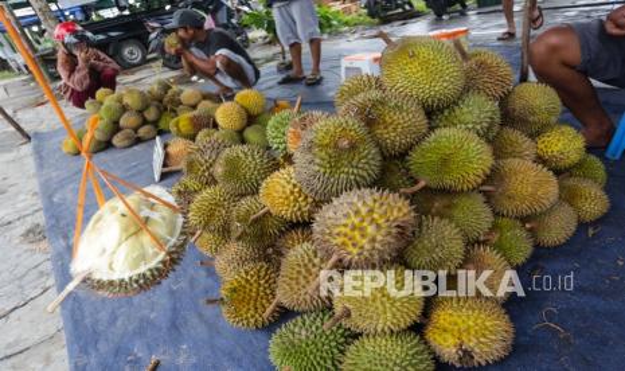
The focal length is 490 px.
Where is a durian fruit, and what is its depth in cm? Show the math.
Pixel: (364, 227)
Opposite edges: (313, 237), (414, 218)
Span in the image = √((414 - 313)² + (237 - 218)²) = 103 px
Real span ≈ 22.7 cm
Depth = focal length · real span / span in the image = 490 · 22.7 / 103 = 108.0 cm
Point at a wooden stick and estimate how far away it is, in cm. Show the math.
Pixel: (67, 291)
Opposite edges: (49, 312), (88, 270)
Span in the image = √((88 - 49)² + (312 - 270)²) = 57 px
Real span ≈ 12.0 cm
Depth = focal length · real span / span in the image = 490 · 12.0 / 57 = 103.2 cm
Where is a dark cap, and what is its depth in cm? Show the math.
Pixel: (186, 19)
Opposite edges: (165, 26), (204, 19)
Span in the image = √((204 - 165)² + (26 - 19)²) = 40 px
Real span ≈ 24.1 cm
Depth = focal length · real span / span in the image = 490 · 24.1 / 40 = 295.2 cm
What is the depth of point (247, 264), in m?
1.32
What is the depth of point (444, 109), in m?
1.34
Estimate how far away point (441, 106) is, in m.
1.33
